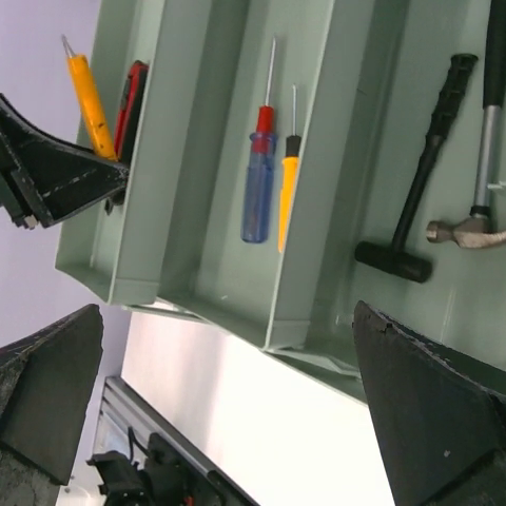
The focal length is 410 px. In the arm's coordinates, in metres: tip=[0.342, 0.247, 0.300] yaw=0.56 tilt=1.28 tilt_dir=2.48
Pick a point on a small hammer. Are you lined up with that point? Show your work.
Small hammer: pixel (473, 232)
Spot straight below the gripper: (494, 339)
Gap right in the image ≈ 0.001 m
Gap up in the image ≈ 0.085 m
Image right, in the arm's axes = (cos(yaw), sin(yaw)) = (cos(0.56), sin(0.56)) = (0.847, 0.531)
Image up, in the arm's axes = (-sin(yaw), cos(yaw)) = (-0.531, 0.847)
Move = gap right × image right + gap up × image up = 0.001 × (0.847, 0.531) + 0.085 × (-0.531, 0.847) = (-0.044, 0.073) m
New position = tip + move = (0.342, 0.247) + (-0.044, 0.073) = (0.298, 0.320) m
Distance to move = √((-0.044)² + 0.073²) = 0.085 m
Lined up (within 0.02 m)? 0.085 ≥ 0.02, so no
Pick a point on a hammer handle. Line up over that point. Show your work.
Hammer handle: pixel (504, 20)
Spot straight below the gripper: (494, 339)
Gap right in the image ≈ 0.051 m
Gap up in the image ≈ 0.255 m
Image right, in the arm's axes = (cos(yaw), sin(yaw)) = (cos(0.56), sin(0.56)) = (0.847, 0.531)
Image up, in the arm's axes = (-sin(yaw), cos(yaw)) = (-0.531, 0.847)
Move = gap right × image right + gap up × image up = 0.051 × (0.847, 0.531) + 0.255 × (-0.531, 0.847) = (-0.092, 0.243) m
New position = tip + move = (0.342, 0.247) + (-0.092, 0.243) = (0.250, 0.490) m
Distance to move = √((-0.092)² + 0.243²) = 0.260 m
Lined up before the move (within 0.02 m)? 0.260 ≥ 0.02, so no
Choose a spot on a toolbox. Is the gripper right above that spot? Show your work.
Toolbox: pixel (386, 57)
Spot straight below the gripper: (494, 339)
Gap right in the image ≈ -0.053 m
Gap up in the image ≈ 0.283 m
Image right, in the arm's axes = (cos(yaw), sin(yaw)) = (cos(0.56), sin(0.56)) = (0.847, 0.531)
Image up, in the arm's axes = (-sin(yaw), cos(yaw)) = (-0.531, 0.847)
Move = gap right × image right + gap up × image up = -0.053 × (0.847, 0.531) + 0.283 × (-0.531, 0.847) = (-0.195, 0.212) m
New position = tip + move = (0.342, 0.247) + (-0.195, 0.212) = (0.147, 0.459) m
Distance to move = √((-0.195)² + 0.212²) = 0.288 m
Lined up (within 0.02 m)? 0.288 ≥ 0.02, so no
